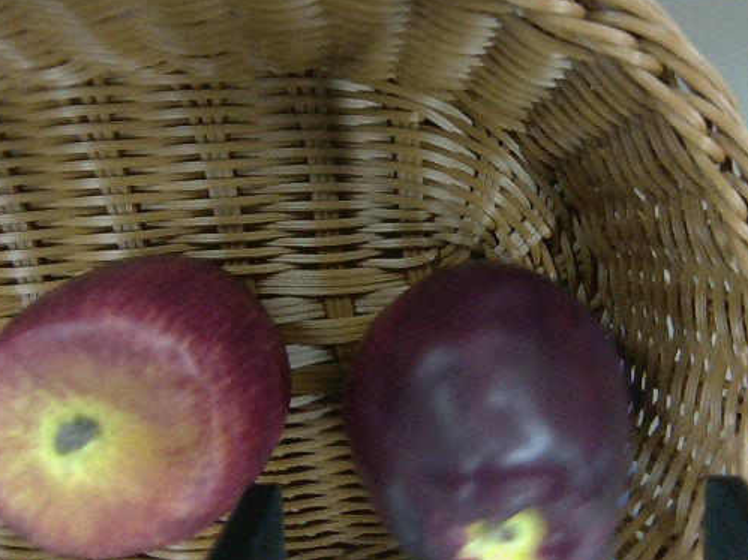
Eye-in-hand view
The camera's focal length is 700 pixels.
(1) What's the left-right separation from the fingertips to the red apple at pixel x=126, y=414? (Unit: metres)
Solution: left: 0.085
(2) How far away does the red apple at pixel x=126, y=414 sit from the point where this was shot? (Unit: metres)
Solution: 0.163
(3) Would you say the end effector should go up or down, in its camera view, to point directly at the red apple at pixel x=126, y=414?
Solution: up
